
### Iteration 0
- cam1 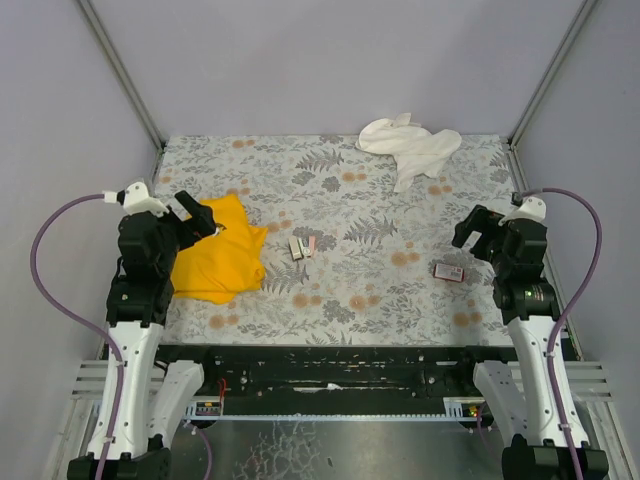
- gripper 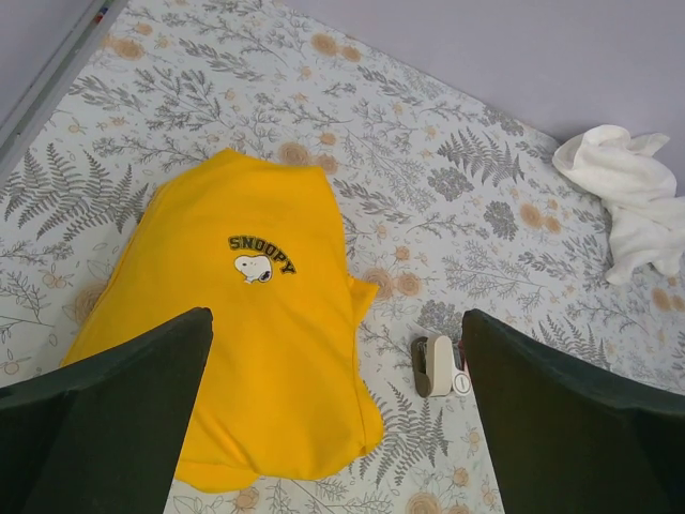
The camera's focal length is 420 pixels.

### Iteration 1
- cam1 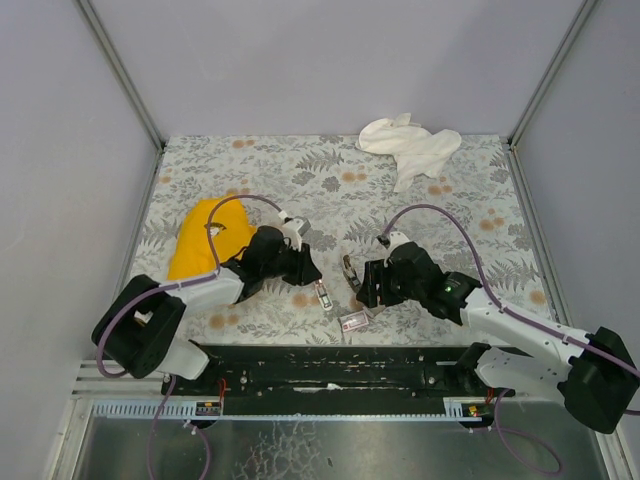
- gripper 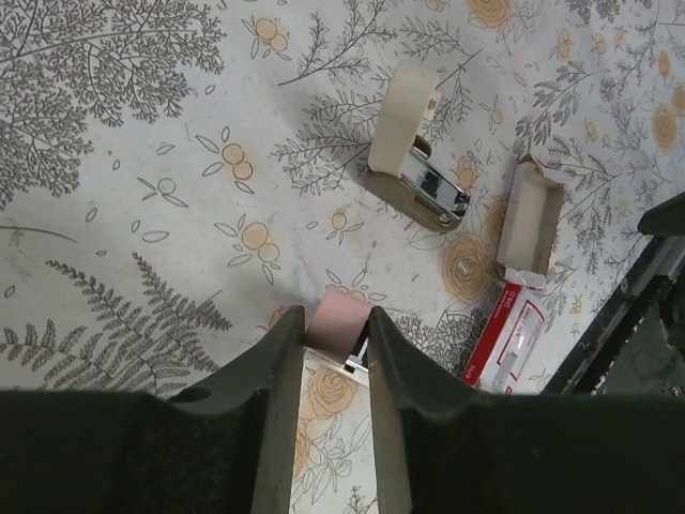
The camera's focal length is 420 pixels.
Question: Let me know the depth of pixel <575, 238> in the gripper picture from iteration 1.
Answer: Close to 29.7 cm.

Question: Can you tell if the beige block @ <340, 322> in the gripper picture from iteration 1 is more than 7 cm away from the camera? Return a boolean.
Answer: true

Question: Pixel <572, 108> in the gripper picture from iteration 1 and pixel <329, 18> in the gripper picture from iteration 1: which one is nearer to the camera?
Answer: Pixel <329, 18> in the gripper picture from iteration 1 is in front.

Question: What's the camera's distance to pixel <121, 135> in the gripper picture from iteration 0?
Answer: The camera is 43.3 cm from pixel <121, 135> in the gripper picture from iteration 0.

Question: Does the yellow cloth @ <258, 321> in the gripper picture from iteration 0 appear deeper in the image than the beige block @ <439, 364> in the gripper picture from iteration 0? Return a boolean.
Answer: false

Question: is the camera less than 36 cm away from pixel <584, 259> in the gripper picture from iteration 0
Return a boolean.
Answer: false

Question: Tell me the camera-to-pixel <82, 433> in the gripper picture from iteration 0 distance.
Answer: Approximately 7.6 cm.

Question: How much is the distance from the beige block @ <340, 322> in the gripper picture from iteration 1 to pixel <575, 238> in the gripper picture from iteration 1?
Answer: Approximately 23.2 cm.

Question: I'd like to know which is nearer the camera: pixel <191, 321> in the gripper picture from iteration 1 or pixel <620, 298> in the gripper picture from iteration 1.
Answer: Pixel <191, 321> in the gripper picture from iteration 1 sits closer.

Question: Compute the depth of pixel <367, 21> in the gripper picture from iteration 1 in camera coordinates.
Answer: Its depth is about 21.5 cm.

